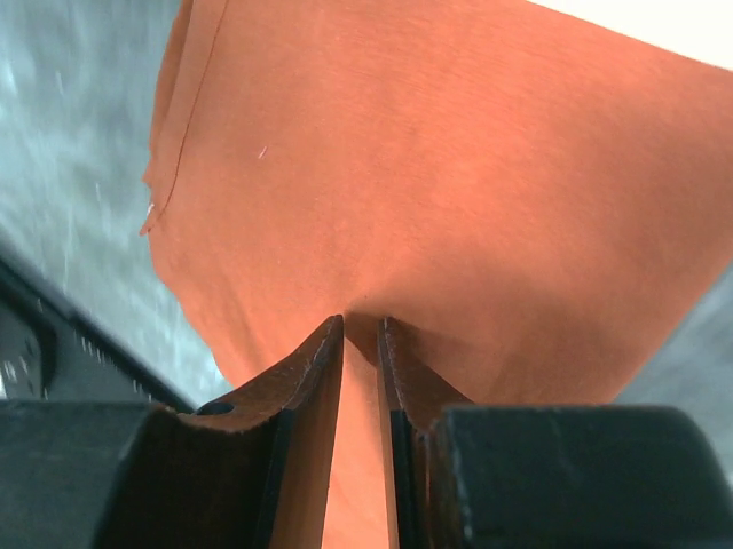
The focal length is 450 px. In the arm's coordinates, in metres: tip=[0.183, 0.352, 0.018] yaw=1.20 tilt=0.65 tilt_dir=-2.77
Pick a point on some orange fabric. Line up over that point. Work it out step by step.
Orange fabric: at (497, 174)
Spot straight below the gripper: (361, 325)
Error right in the image ~ 0.040 m
Error up in the image ~ 0.053 m
Image right, in the arm's axes = (cos(yaw), sin(yaw)) = (cos(1.20), sin(1.20)) = (0.362, 0.932)
Image up, in the arm's axes = (-sin(yaw), cos(yaw)) = (-0.932, 0.362)
Move = error right * image right + error up * image up = 0.040 * (0.362, 0.932) + 0.053 * (-0.932, 0.362) = (-0.035, 0.056) m
New position = tip + move = (0.183, 0.352) + (-0.035, 0.056) = (0.148, 0.408) m
Distance to move = sqrt((-0.035)**2 + 0.056**2) = 0.066 m
Lined up before the move (within 0.02 m)? 0.066 >= 0.02, so no
